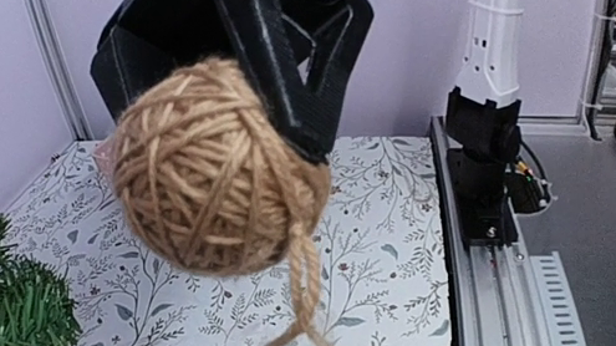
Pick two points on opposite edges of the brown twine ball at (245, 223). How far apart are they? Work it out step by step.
Real size ≈ 3.6 cm
Endpoints: (191, 272), (314, 164)
Size in pixels = sqrt((314 - 191)^2 + (272 - 164)^2) = 164 px
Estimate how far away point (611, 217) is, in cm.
42.8
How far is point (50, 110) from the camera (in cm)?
80.9
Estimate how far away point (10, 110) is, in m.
0.701
